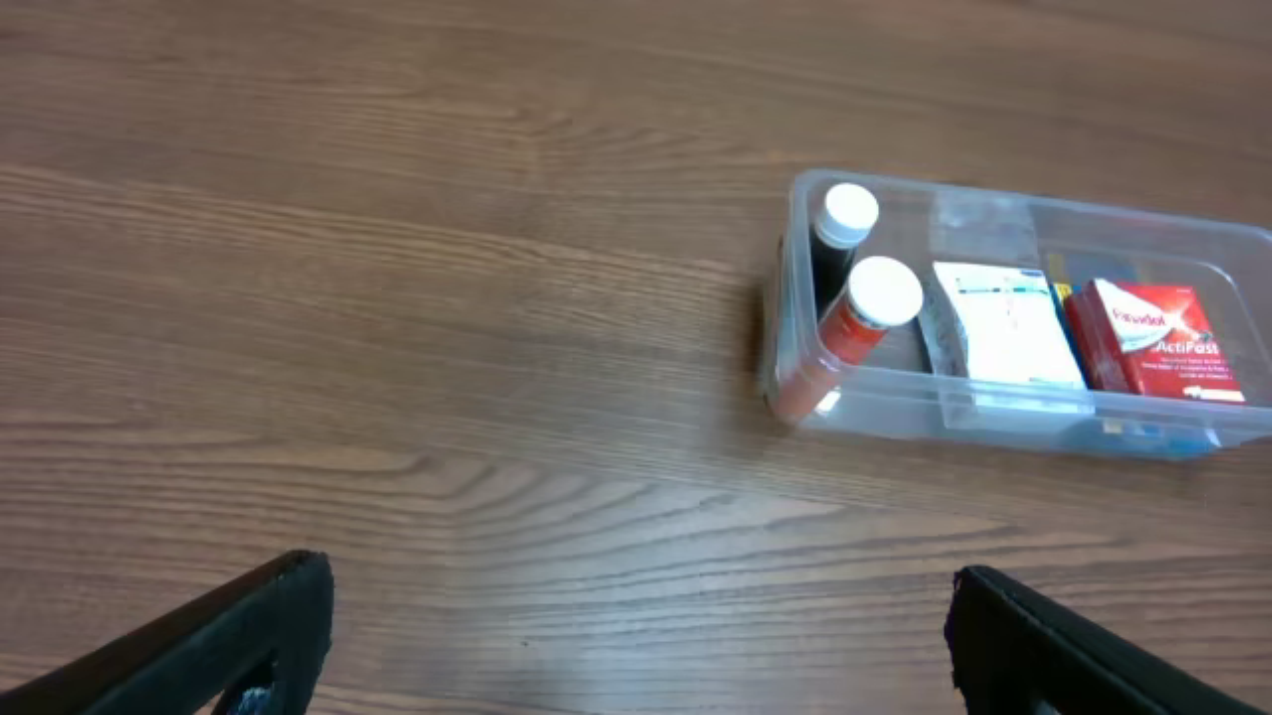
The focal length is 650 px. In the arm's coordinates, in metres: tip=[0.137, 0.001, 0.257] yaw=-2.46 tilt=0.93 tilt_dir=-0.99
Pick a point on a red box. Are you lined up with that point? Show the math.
Red box: at (1145, 340)
Going straight down, the gripper lands at: (562, 655)
Gap right in the image: about 0.337 m
Gap up in the image: about 0.174 m
Image right, in the arm's axes = (cos(yaw), sin(yaw)) = (cos(-2.46), sin(-2.46)) = (-0.777, -0.630)
Image up, in the arm's axes = (-sin(yaw), cos(yaw)) = (0.630, -0.777)
Move = gap right * image right + gap up * image up = 0.337 * (-0.777, -0.630) + 0.174 * (0.630, -0.777) = (-0.152, -0.348) m
Goal = tip + move = (0.137, 0.001) + (-0.152, -0.348) = (-0.015, -0.347) m
Distance to move = sqrt((-0.152)^2 + (-0.348)^2) = 0.380 m
Lined up (within 0.02 m)? 0.380 >= 0.02, so no
